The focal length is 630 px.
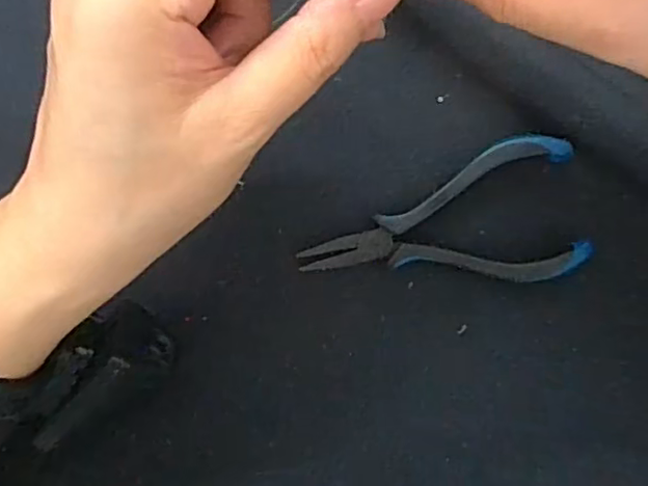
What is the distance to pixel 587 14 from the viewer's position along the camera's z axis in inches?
5.94

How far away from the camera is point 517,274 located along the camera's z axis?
0.874 ft

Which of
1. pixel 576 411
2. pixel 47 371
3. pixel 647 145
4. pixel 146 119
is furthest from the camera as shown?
pixel 576 411

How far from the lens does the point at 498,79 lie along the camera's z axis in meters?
0.263

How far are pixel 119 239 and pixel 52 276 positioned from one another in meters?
0.025

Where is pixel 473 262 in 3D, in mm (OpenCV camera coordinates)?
(64, 8, 267)

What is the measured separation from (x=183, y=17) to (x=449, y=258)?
6.11 inches

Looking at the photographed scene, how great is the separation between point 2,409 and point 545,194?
23.1 centimetres

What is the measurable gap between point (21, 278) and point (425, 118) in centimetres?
17.5

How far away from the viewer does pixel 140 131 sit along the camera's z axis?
16.0 centimetres

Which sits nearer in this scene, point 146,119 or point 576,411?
point 146,119

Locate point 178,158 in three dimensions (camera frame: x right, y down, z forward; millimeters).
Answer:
(-39, -23, 168)

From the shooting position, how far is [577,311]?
302mm

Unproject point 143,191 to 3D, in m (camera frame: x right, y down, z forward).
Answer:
(-0.049, -0.014, 0.169)

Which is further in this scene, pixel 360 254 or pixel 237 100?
pixel 360 254

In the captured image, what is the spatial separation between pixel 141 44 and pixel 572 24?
10.6 centimetres

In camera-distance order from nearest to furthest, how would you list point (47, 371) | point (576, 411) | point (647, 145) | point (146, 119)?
point (146, 119) → point (47, 371) → point (647, 145) → point (576, 411)

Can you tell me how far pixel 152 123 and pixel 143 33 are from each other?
2.2 centimetres

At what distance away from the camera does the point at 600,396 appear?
303 mm

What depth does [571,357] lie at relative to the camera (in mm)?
306

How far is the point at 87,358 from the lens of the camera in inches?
9.57

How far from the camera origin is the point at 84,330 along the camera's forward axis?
0.242 m

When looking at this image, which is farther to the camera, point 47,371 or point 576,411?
point 576,411
